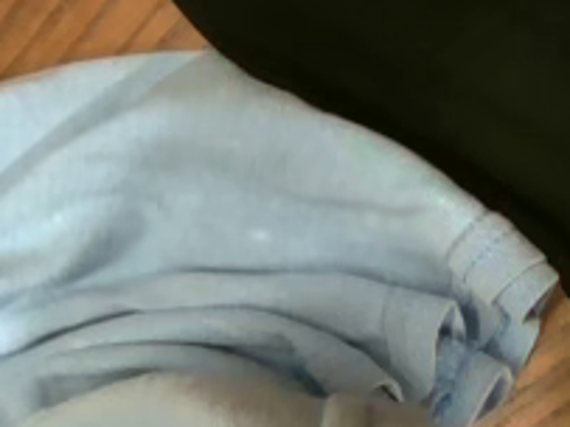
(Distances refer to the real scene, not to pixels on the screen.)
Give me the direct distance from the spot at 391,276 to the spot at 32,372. 0.109 m
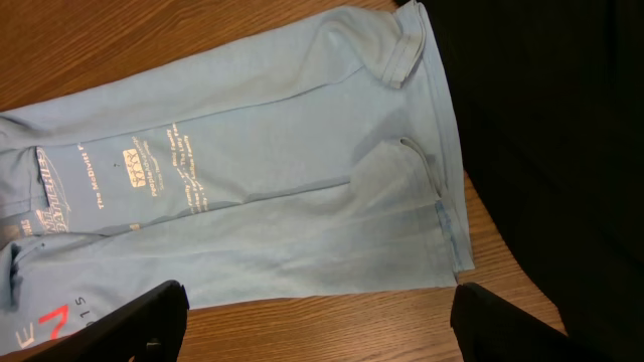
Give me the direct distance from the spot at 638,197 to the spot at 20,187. 0.611 m
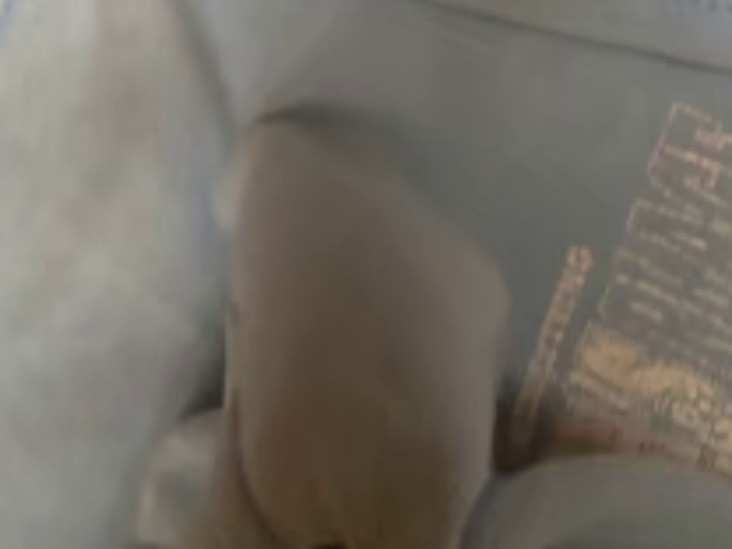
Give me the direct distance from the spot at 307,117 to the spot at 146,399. 0.057 m
